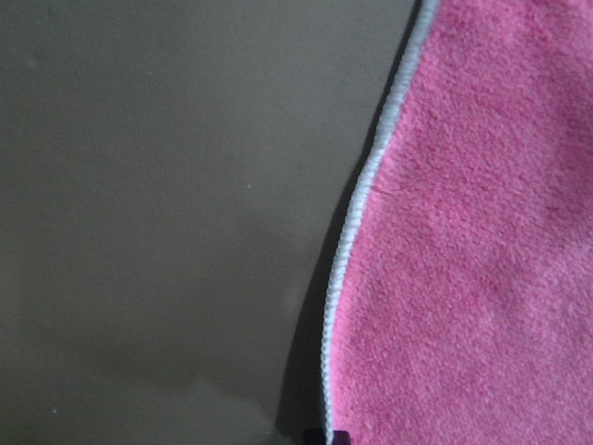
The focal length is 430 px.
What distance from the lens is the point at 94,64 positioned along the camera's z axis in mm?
155

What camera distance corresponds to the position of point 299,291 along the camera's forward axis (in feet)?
0.550

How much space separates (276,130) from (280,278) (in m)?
0.057

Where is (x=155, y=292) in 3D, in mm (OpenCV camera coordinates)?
(-54, 25, 163)

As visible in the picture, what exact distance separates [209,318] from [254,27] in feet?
0.362

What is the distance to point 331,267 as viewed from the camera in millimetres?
168

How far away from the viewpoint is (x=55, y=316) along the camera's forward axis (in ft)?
0.526

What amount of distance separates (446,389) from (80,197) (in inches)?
6.30

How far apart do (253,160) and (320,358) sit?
81 millimetres

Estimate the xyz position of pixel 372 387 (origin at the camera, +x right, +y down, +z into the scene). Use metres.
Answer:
(0.030, 0.065, 0.171)

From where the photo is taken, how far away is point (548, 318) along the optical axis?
175 millimetres

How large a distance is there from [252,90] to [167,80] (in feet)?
0.102

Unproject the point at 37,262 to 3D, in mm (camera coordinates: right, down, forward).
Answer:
(-95, 14, 158)

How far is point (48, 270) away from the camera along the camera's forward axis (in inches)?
6.25

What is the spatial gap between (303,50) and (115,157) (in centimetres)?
8.0

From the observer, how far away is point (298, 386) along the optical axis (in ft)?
0.560

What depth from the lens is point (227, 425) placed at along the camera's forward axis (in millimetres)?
170

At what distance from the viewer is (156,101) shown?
0.517ft
